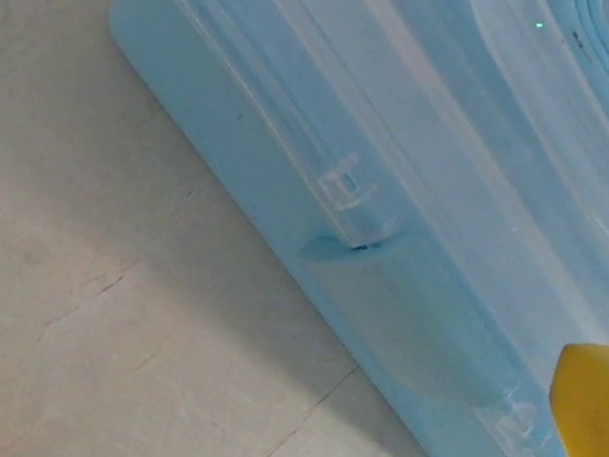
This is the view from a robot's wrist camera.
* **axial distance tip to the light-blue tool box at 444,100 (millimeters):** 64
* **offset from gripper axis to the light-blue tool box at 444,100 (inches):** right: 2; up: 1
